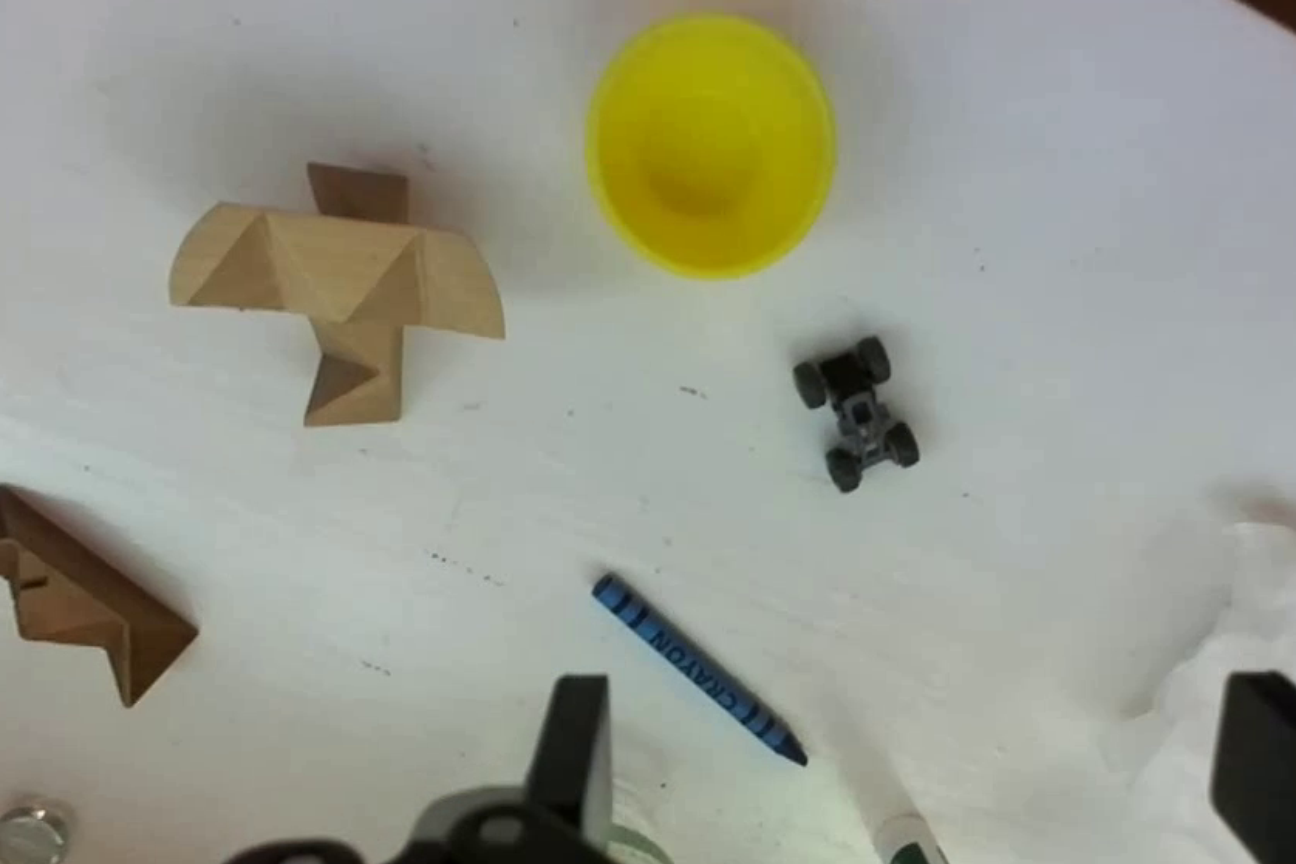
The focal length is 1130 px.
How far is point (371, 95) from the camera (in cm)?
28.4
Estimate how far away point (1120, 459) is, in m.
0.33
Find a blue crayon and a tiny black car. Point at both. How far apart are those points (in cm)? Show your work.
Blue crayon: at (699, 666), depth: about 32.8 cm
Tiny black car: at (857, 413), depth: about 31.0 cm
Gap in the image plane: about 8.3 cm
Depth gap = 32.8 - 31.0 = 1.8 cm
Distance = sqrt(gap in the image plane^2 + depth gap^2) = sqrt(8.3^2 + 1.8^2) = 8.5 cm
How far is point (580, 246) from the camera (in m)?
0.30
